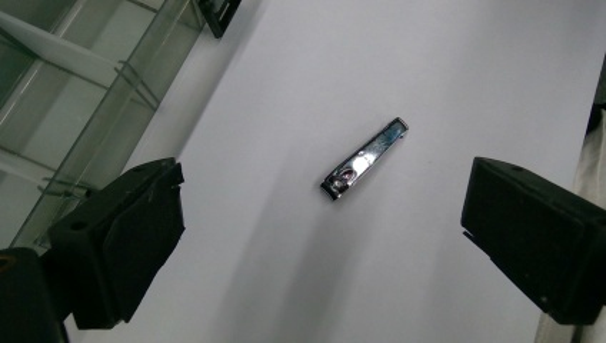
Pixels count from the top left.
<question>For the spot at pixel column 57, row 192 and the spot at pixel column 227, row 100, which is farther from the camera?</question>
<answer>It's the spot at pixel column 227, row 100.</answer>
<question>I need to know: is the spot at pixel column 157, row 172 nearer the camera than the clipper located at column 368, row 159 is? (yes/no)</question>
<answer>Yes</answer>
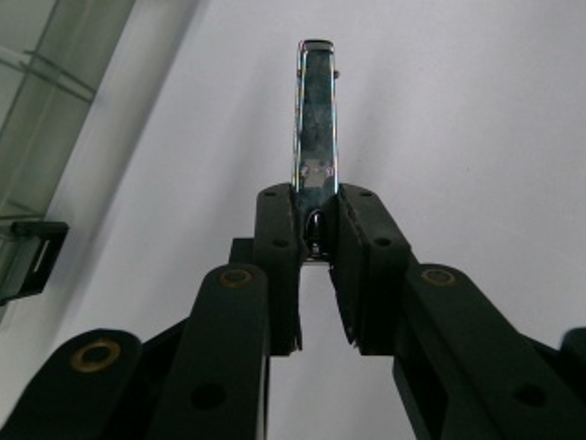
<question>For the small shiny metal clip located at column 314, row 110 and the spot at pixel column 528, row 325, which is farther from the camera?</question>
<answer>It's the spot at pixel column 528, row 325.</answer>
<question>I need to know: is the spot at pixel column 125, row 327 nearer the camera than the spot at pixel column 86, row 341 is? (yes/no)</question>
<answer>No</answer>
